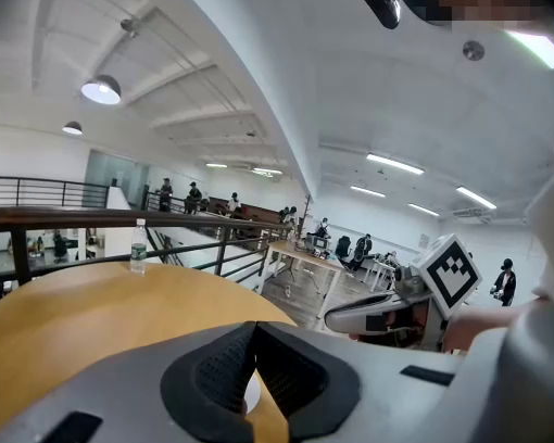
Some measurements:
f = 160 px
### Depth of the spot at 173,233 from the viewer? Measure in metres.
4.297

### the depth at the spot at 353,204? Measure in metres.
5.797

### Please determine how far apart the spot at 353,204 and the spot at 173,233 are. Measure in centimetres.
611.4

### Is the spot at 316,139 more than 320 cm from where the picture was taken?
Yes

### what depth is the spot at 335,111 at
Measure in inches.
120.9

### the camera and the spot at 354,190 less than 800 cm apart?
Yes

